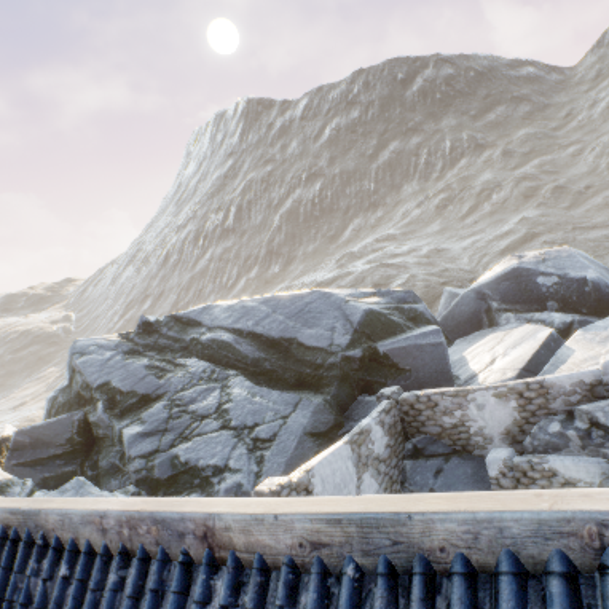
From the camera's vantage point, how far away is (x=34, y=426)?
1915cm

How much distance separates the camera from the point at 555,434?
41.4 ft

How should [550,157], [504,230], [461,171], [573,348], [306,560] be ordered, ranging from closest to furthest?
[306,560]
[573,348]
[504,230]
[550,157]
[461,171]

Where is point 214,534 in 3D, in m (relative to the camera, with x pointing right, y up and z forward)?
(-0.47, -1.24, 2.68)

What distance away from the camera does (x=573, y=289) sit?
20.5 m

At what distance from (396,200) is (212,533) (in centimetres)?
8098

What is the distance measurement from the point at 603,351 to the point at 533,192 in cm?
4726

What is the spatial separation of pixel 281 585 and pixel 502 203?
6236 cm

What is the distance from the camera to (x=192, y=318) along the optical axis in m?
20.9

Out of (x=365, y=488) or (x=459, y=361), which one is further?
(x=459, y=361)

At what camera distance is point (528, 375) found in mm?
15603

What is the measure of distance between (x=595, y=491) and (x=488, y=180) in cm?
6951

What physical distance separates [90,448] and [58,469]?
4.05 ft

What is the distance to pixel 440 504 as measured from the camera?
1960 millimetres

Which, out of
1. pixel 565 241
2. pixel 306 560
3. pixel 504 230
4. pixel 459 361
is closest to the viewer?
pixel 306 560

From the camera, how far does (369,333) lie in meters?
19.2

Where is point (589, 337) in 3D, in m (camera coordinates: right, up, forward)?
(9.84, -1.14, 16.55)

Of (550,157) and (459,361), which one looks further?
(550,157)

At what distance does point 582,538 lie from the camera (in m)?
1.59

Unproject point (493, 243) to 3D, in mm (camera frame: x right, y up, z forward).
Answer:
(17833, 5609, 46860)

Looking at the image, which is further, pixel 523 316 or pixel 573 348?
pixel 523 316

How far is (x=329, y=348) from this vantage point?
59.2ft

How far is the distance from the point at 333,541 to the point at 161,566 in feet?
4.05
